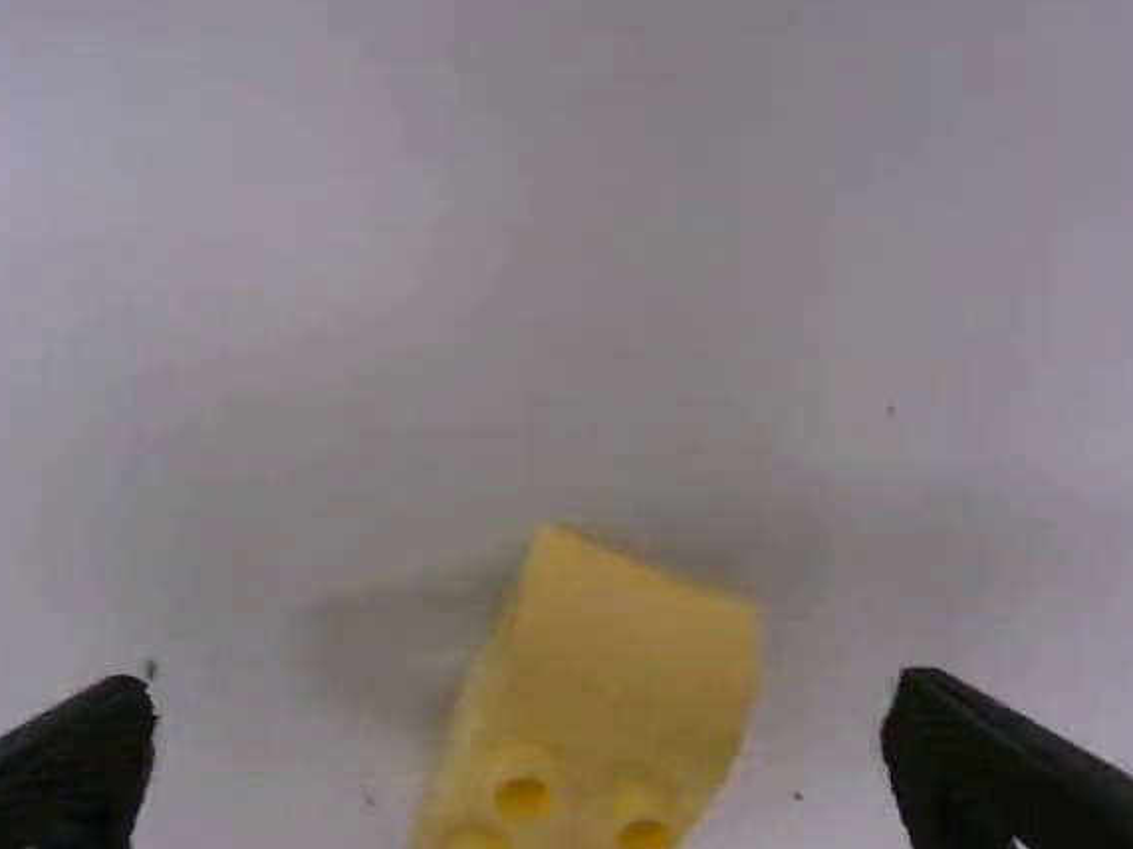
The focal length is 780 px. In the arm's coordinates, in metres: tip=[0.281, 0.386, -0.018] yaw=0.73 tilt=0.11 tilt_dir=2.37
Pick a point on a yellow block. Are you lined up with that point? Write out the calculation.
Yellow block: pixel (626, 661)
Going straight down, the gripper lands at: (526, 716)
Gap right in the picture: about 0.012 m
Gap up in the picture: about 0.008 m
Picture right, in the arm's axes = (cos(yaw), sin(yaw)) = (cos(0.73), sin(0.73)) = (0.745, 0.667)
Picture up, in the arm's axes = (-sin(yaw), cos(yaw)) = (-0.667, 0.745)
Move = gap right * picture right + gap up * picture up = 0.012 * (0.745, 0.667) + 0.008 * (-0.667, 0.745) = (0.004, 0.014) m
New position = tip + move = (0.281, 0.386) + (0.004, 0.014) = (0.285, 0.400) m
Length of the move = sqrt(0.004^2 + 0.014^2) = 0.015 m
Lined up (within 0.02 m)? 0.015 < 0.02, so yes
